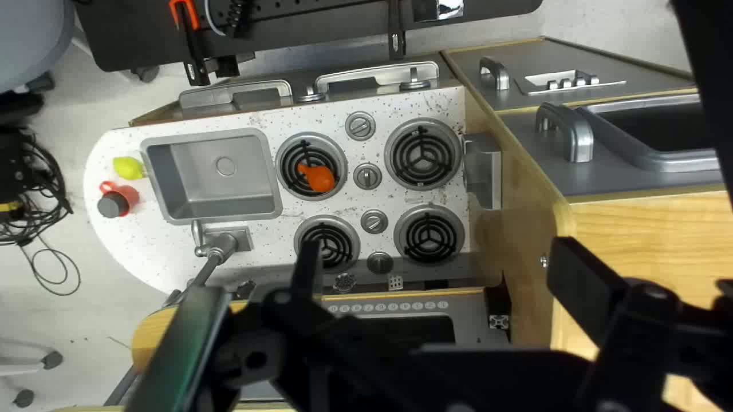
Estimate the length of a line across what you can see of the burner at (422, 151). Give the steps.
Actual span ≈ 12.7 cm
Edge pixels: (422, 119), (422, 190)
Span in the image = 190 - 119 = 71 px
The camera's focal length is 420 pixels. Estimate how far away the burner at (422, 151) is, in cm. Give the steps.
Depth = focal length × actual span / span in the image = 420 × 12.7 / 71 = 75.1 cm
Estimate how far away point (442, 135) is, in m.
0.707
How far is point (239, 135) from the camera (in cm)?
75.7
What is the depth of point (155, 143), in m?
0.784
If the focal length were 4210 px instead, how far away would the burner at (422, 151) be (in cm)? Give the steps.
Depth = focal length × actual span / span in the image = 4210 × 12.7 / 71 = 753.1 cm
